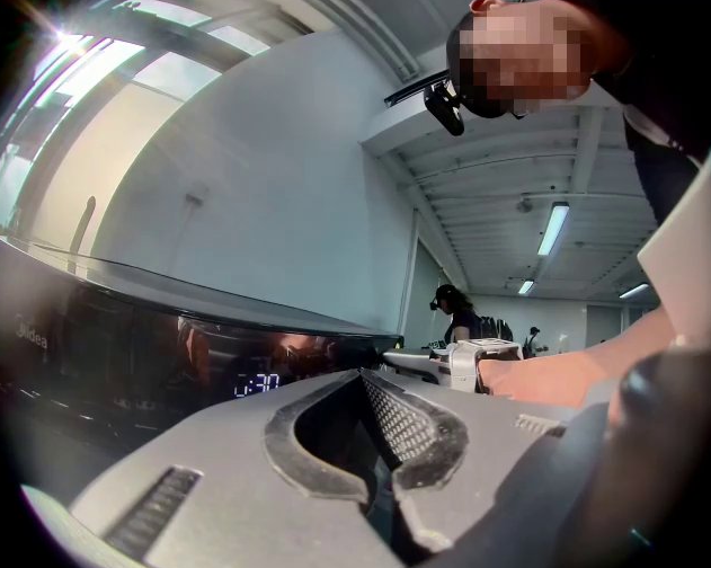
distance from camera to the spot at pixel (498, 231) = 2.3 metres
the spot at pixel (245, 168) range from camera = 0.7 metres
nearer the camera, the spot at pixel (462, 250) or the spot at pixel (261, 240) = the spot at pixel (261, 240)
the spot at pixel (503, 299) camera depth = 4.4 metres
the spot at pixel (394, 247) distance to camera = 1.8 metres
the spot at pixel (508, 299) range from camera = 4.3 metres
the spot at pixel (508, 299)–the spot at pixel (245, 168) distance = 6.6 metres
